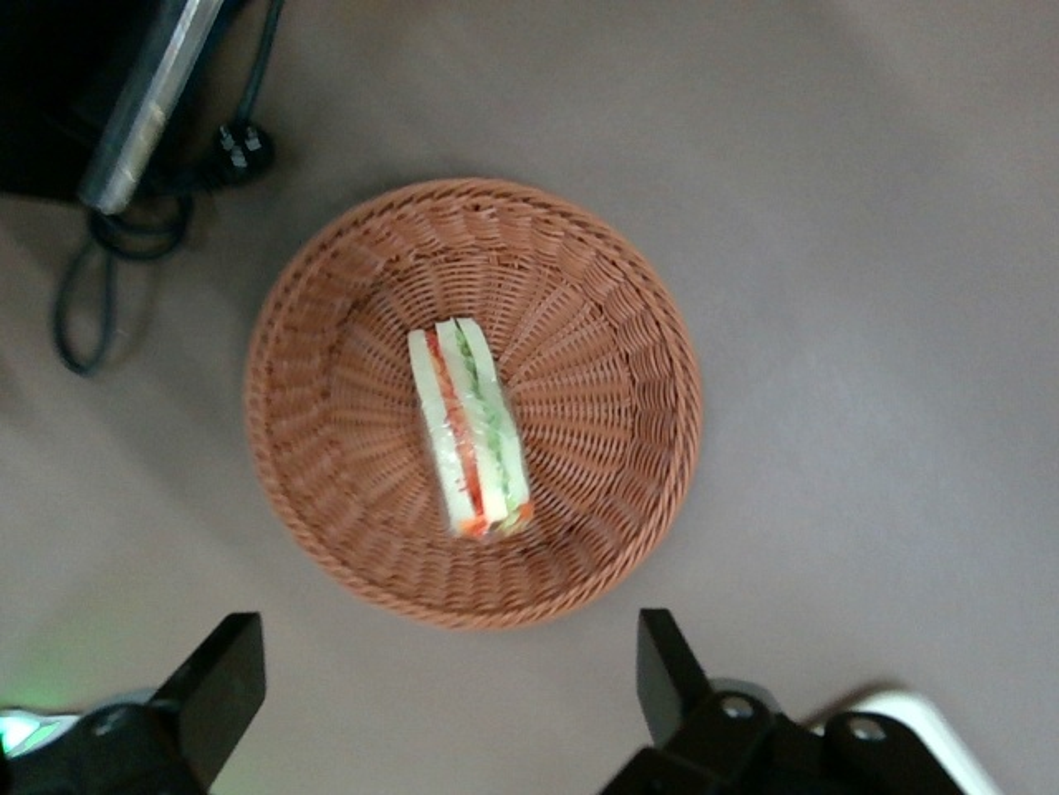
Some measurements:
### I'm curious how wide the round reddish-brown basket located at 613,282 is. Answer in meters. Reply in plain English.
In reality, the round reddish-brown basket located at 613,282 is 0.288 m wide.

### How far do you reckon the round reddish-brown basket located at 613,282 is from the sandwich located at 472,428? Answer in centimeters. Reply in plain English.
Straight-line distance, the round reddish-brown basket located at 613,282 to the sandwich located at 472,428: 12.7 cm.

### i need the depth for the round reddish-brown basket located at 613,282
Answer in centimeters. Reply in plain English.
The range from the camera to the round reddish-brown basket located at 613,282 is 40.0 cm.

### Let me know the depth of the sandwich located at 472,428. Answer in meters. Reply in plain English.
The sandwich located at 472,428 lies at roughly 0.368 m from the camera.

